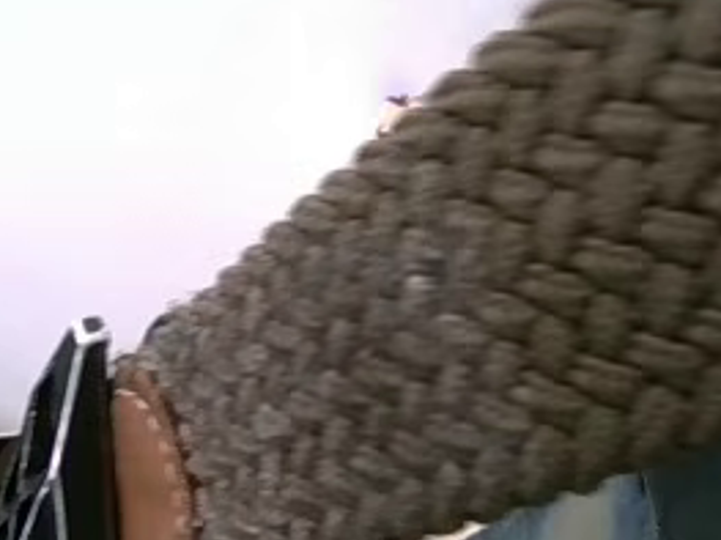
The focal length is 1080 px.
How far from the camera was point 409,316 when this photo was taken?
6.8 centimetres

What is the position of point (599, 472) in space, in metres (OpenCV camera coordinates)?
(0.015, 0.013, 0.068)

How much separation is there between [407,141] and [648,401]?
0.070 ft

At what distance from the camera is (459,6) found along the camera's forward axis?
2.431 feet

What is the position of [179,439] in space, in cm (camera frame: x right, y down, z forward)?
(-1.4, 1.3, 8.3)

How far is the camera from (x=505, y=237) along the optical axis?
0.215 feet

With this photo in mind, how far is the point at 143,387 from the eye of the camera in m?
0.088

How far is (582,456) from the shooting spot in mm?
67

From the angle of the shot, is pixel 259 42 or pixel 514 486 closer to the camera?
pixel 514 486

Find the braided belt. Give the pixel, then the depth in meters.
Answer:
(642,272), 0.064 meters

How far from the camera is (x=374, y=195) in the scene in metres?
0.070

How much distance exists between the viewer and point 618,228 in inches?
2.53

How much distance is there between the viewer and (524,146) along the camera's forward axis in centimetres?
6.6

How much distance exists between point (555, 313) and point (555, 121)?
0.011 meters

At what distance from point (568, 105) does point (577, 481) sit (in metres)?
0.023

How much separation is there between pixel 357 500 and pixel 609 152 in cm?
2.6
